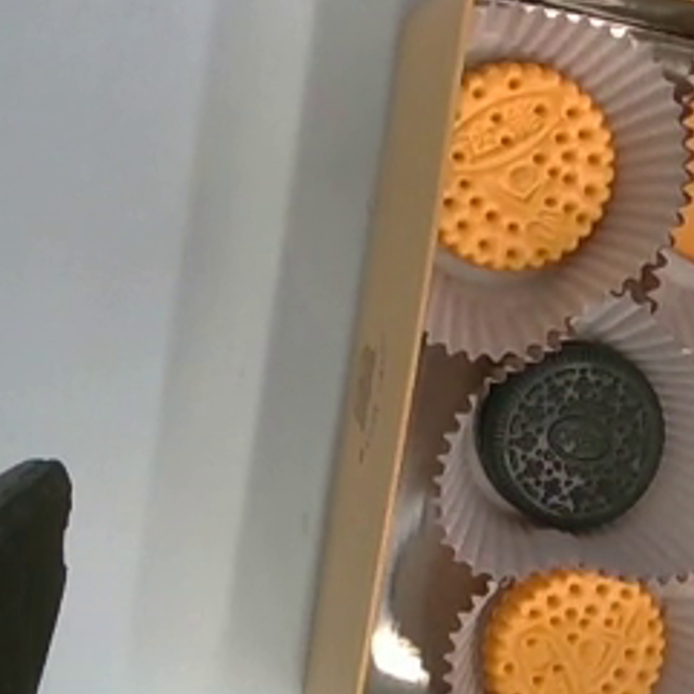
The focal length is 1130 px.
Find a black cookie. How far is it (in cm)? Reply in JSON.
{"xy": [571, 427], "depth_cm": 27.1}
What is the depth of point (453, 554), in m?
0.270
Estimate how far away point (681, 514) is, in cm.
27.7
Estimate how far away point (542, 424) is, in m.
0.269
